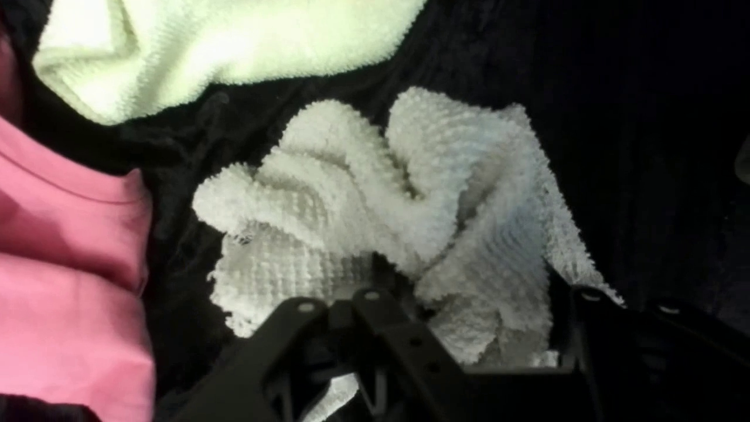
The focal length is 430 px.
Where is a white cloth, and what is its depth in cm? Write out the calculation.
Pixel: (131, 56)
Opposite edges: (33, 62), (377, 62)
Apparent size = 377 − 33 = 344 px
Real size ≈ 12.5 cm
Distance = focal length × real size ÷ apparent size = 430 × 12.5 ÷ 344 = 15.6 cm
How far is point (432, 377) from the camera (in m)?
0.08
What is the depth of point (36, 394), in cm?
19.6
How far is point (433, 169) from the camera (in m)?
0.12
